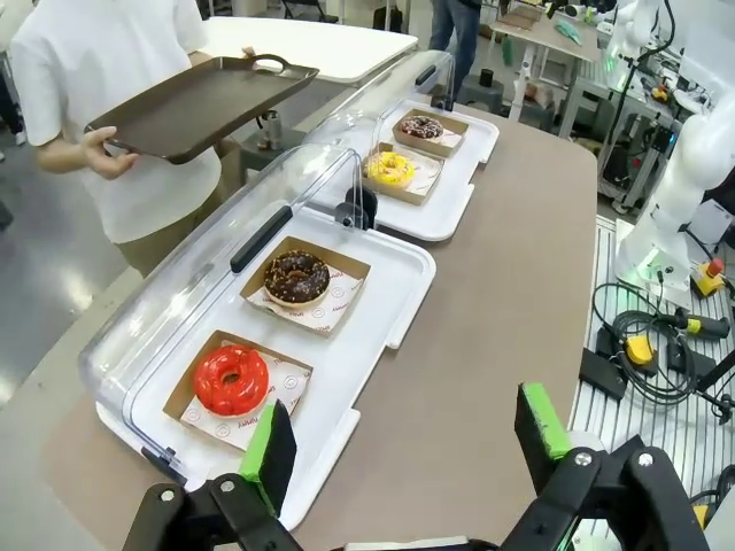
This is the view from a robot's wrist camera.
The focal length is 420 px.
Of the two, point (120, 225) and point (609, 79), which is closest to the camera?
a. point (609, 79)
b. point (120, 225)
b
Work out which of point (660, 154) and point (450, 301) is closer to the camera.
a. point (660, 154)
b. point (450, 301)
b
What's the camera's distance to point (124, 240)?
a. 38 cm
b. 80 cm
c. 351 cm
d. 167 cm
b
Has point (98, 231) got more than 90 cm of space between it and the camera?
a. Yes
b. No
a
